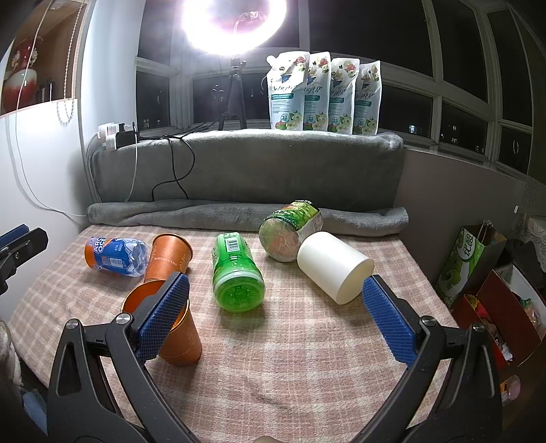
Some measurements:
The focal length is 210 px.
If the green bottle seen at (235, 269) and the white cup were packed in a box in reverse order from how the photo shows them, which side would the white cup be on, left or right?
left
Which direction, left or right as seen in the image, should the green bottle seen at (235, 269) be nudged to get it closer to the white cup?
right
